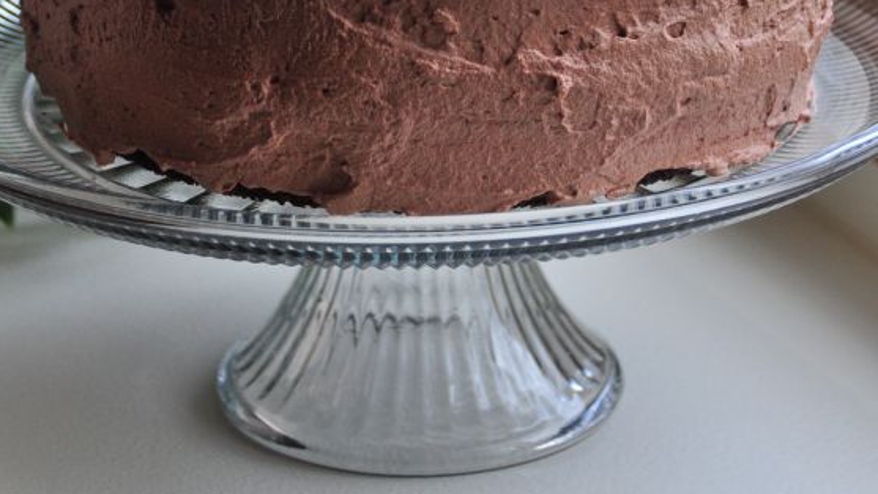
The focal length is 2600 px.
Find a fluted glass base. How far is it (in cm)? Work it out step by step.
Position in the image: (420, 370)
Endpoints: (218, 379), (618, 366)
Span in the image = √((618 - 218)² + (379 - 366)²) = 400 px
Real span ≈ 12.3 cm
Distance = focal length · real span / span in the image = 2600 · 12.3 / 400 = 80.0 cm
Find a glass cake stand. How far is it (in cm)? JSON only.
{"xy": [390, 283], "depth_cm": 80.5}
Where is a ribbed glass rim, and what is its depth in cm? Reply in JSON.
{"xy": [390, 226], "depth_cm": 67.4}
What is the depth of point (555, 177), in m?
0.69
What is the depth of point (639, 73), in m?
0.69
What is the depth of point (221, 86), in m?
0.68
